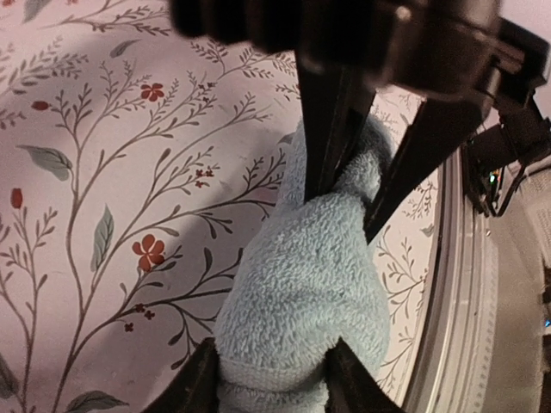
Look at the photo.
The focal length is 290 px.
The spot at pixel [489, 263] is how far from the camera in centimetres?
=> 30cm
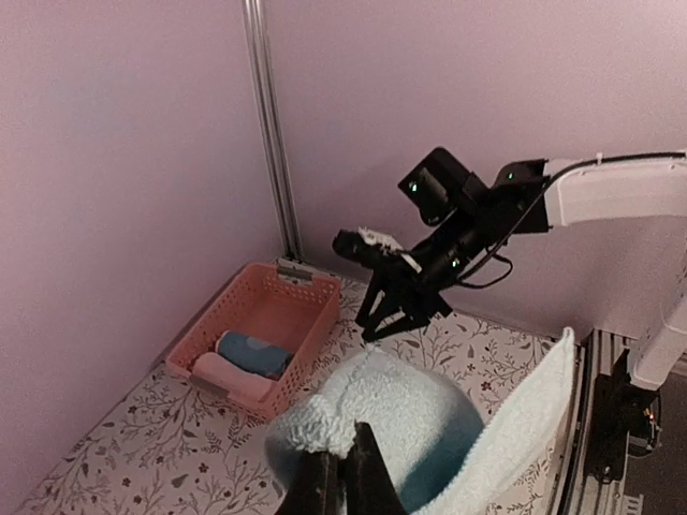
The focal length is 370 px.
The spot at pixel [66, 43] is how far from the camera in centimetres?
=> 34cm
